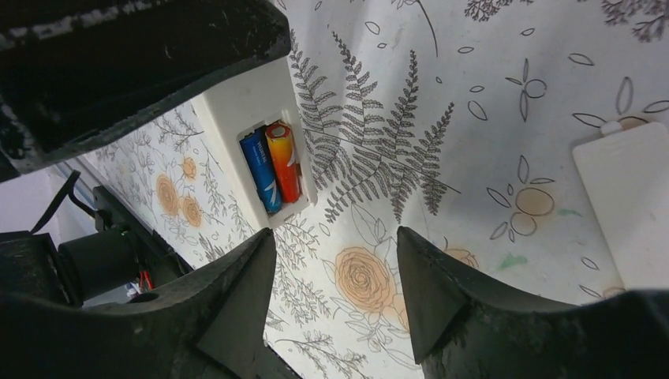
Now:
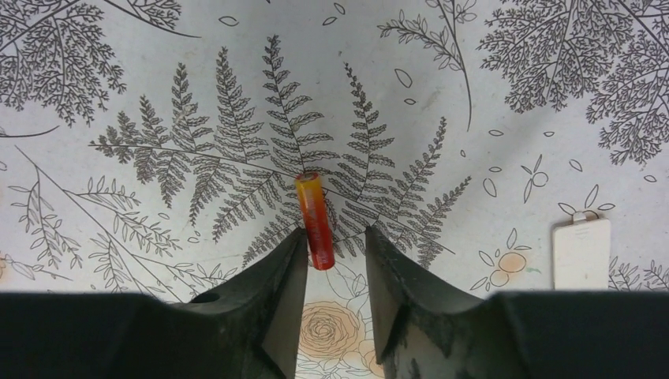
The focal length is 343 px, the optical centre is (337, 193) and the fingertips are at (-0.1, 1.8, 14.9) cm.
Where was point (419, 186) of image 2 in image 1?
[407, 122]
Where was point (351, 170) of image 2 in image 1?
[352, 117]
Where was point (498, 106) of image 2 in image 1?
[459, 22]
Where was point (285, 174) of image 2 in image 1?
[312, 130]
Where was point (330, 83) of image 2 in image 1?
[326, 51]
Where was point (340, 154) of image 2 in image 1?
[342, 106]
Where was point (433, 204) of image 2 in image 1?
[424, 138]
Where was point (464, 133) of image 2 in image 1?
[434, 60]
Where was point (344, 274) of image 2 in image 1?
[366, 218]
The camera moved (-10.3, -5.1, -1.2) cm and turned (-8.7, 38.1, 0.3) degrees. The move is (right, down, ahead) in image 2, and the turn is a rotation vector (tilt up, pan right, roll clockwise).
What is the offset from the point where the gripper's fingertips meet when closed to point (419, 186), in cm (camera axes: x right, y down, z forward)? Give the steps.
Match in image 1: (407, 122)
Lens distortion: small
With the camera's turn undone = (407, 122) rotated by (8.7, -38.1, -0.3) degrees = (162, 54)
Parallax in x = 162 − 419 = -257 px
Pixels from centre = 162 − 337 = -175 px
Depth = (focal length × move right − pixels from centre × move ahead) / parallax = (343 × (-10.3) − (-175) × (-1.2)) / (-257) = (-3532.9 − 210) / (-257) = -3742.9 / (-257) = 14.6 cm
Right of the camera = (x − centre x) × depth / focal length = (419 − 337) × 14.6 / 343 = 3.5 cm
Down from the camera = (y − centre y) × depth / focal length = (186 − 193) × 14.6 / 343 = -0.3 cm
Offset = (right, down, depth) − fingertips = (3.5, -0.3, 14.6) − (-0.1, 1.8, 14.9) = (3.6, -2.1, -0.3) cm
Would the fingertips close on that exact spot? maybe
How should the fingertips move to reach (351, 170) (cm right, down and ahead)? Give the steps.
Match in image 1: (352, 117)
Lens distortion: small
With the camera's turn undone = (352, 117) rotated by (8.7, -38.1, -0.3) degrees = (83, 33)
Parallax in x = 83 − 351 = -268 px
Pixels from centre = 83 − 337 = -254 px
Depth = (focal length × move right − pixels from centre × move ahead) / parallax = (343 × (-10.3) − (-254) × (-1.2)) / (-268) = (-3532.9 − 304.8) / (-268) = -3837.7 / (-268) = 14.3 cm
Right of the camera = (x − centre x) × depth / focal length = (351 − 337) × 14.3 / 343 = 0.6 cm
Down from the camera = (y − centre y) × depth / focal length = (170 − 193) × 14.3 / 343 = -1.0 cm
Offset = (right, down, depth) − fingertips = (0.6, -1.0, 14.3) − (-0.1, 1.8, 14.9) = (0.7, -2.8, -0.6) cm
Would the fingertips close on that exact spot? no
